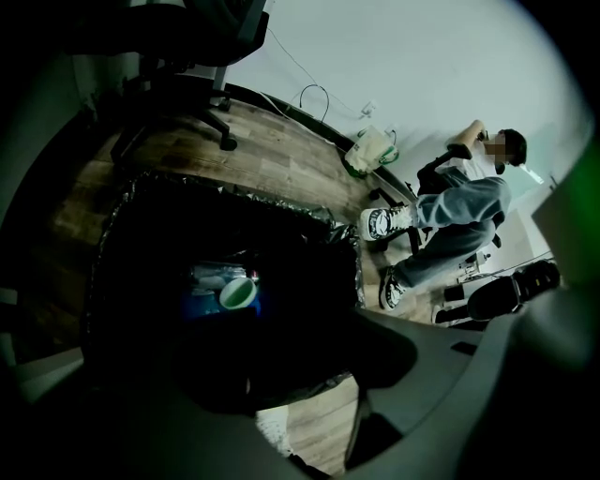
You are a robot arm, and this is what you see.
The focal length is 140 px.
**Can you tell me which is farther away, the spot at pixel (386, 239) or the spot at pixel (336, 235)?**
spot at pixel (386, 239)

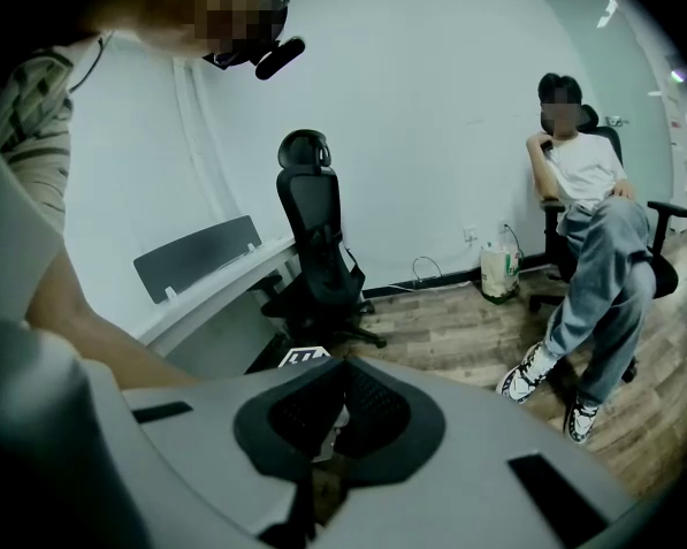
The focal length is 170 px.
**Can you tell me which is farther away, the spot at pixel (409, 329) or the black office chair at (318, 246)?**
spot at pixel (409, 329)

